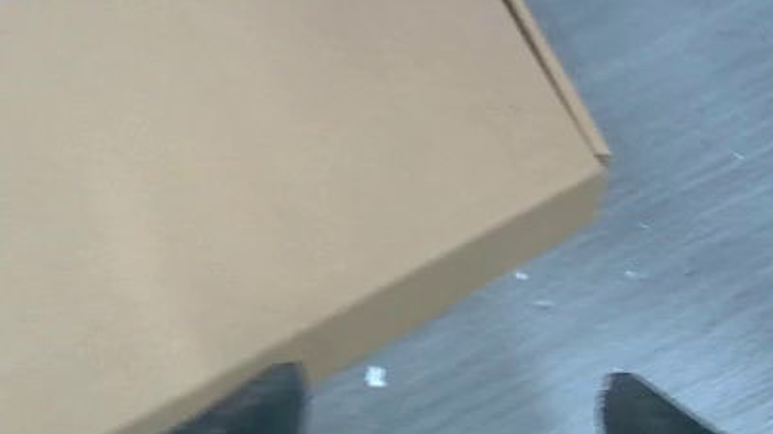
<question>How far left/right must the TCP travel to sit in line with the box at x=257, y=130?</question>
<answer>2.9in left.</answer>
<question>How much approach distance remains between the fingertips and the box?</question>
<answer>5.8in.</answer>
